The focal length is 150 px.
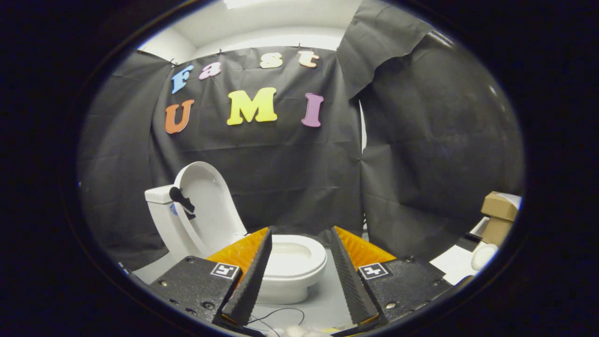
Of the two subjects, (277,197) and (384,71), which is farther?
(277,197)

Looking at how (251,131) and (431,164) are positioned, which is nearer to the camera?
(431,164)

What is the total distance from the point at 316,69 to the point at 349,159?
38.68 inches

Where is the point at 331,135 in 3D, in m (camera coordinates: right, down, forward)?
(0.214, -0.320, 1.143)

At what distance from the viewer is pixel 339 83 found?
105.6 cm

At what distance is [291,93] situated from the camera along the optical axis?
1.081m

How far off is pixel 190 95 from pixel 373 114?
159.0cm

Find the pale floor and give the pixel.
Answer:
(327,304)

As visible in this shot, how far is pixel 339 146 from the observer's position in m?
1.119

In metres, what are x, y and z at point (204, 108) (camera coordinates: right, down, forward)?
(-0.863, -0.622, 0.990)

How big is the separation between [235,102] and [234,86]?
19.4 centimetres

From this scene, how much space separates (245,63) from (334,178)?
147.4 cm

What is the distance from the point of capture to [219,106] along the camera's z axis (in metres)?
1.010

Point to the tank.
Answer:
(159,194)

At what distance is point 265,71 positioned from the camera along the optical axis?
102.1cm

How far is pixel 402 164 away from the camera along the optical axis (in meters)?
0.656

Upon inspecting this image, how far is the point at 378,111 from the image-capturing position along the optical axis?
2.511 feet

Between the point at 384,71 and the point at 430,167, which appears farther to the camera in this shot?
the point at 384,71

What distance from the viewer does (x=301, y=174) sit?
1208 millimetres
